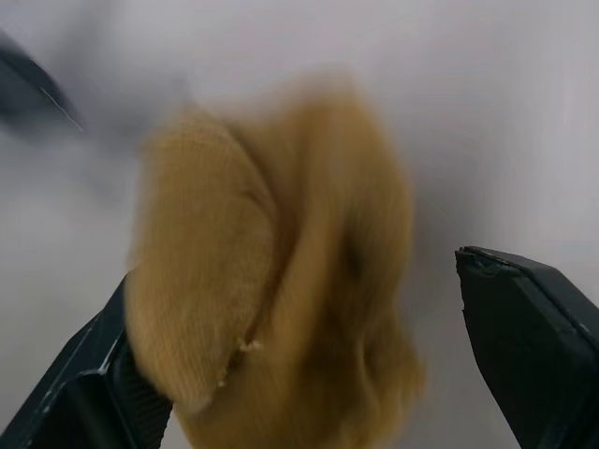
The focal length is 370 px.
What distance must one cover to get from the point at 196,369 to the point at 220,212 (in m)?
0.028

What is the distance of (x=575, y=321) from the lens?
6.2cm

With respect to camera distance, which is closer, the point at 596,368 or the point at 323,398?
the point at 596,368

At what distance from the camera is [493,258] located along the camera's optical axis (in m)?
0.081

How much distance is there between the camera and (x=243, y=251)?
2.69 inches

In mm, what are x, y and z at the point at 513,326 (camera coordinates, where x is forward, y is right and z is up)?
(74, 45, -21)

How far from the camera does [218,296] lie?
6.5 cm

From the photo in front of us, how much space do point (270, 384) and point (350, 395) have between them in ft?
0.062

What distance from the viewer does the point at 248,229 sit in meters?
0.069

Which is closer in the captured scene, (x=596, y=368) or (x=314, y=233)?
(x=596, y=368)

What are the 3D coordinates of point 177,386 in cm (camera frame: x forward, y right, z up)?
(6.4, -2.0, -2.9)

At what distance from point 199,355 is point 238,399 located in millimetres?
16

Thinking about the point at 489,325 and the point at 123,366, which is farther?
the point at 489,325

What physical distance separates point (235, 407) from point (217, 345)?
0.65 inches

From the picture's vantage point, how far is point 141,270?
0.062m

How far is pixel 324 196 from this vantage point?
8.0 cm

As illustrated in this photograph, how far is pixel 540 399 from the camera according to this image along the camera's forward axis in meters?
0.067

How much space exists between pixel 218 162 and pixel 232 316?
28 millimetres

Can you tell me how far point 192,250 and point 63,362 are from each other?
29mm

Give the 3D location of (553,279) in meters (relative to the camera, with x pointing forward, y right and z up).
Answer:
(0.070, 0.050, -0.011)

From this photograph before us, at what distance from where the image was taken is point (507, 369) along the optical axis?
3.01 inches
